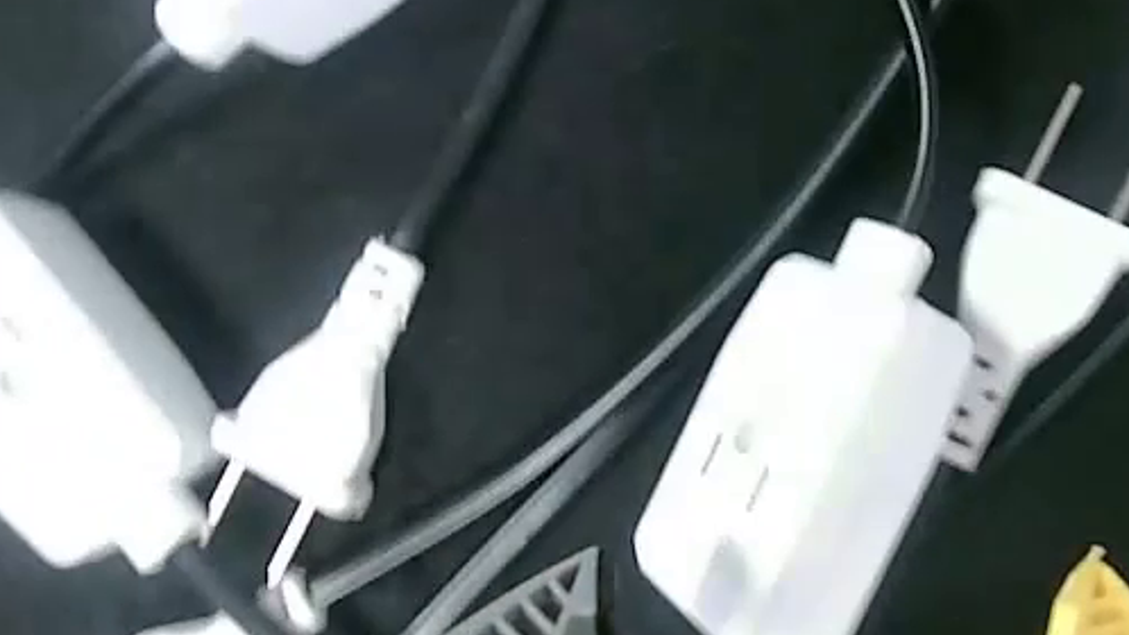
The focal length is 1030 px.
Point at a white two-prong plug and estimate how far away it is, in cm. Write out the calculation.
Pixel: (1046, 255)
Edge pixels: (970, 230), (1084, 324)
Size in pixels = √((1084 − 970)² + (324 − 230)²) = 148 px
Real size ≈ 2.0 cm
Distance from the camera = focal length × real size ÷ size in pixels = 1030 × 2.0 ÷ 148 = 13.9 cm
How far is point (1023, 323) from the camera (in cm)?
13.9
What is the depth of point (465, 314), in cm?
15.8
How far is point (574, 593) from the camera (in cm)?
11.4
